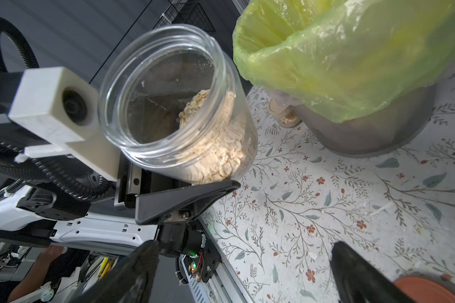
Question: left or right for the jar at (175, 62)
Answer: left

Question: Distance and direction, both horizontal and vertical, from the gripper's aim to the yellow-green bag at (346, 51)? A rough figure will do.
Answer: 9 cm to the right, 9 cm up

Question: Would the hand remain short of the yellow-green bag at (346, 51) following a 27 cm forward move along its axis? True or false?
Answer: false

Question: If I want the fingers aimed exactly at the terracotta lid at (428, 293), how do I shift them without going forward? A rough figure will do.
Answer: 22 cm to the right, 16 cm down

Question: How much more forward travel do the fingers need to be level with the jar at (175, 62)? A rough figure will do.
Answer: 7 cm

